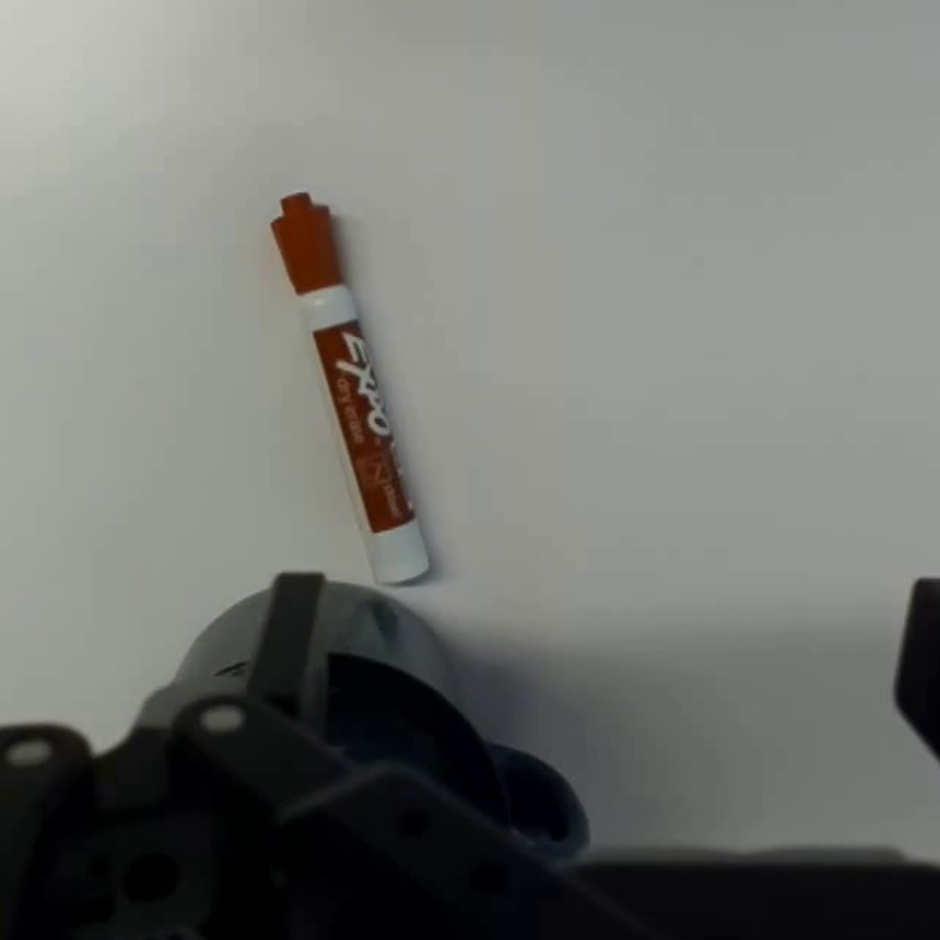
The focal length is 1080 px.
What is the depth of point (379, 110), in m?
0.328
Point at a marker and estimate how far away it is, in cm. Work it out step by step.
Position in the image: (358, 404)
Endpoints: (293, 194), (408, 583)
Size in pixels = sqrt((408 - 293)**2 + (583 - 194)**2) = 406 px
True size ~ 12.8 cm
Distance from the camera = focal length * true size / size in pixels = 1080 * 12.8 / 406 = 34.0 cm
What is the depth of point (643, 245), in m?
0.340
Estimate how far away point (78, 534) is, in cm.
34.7
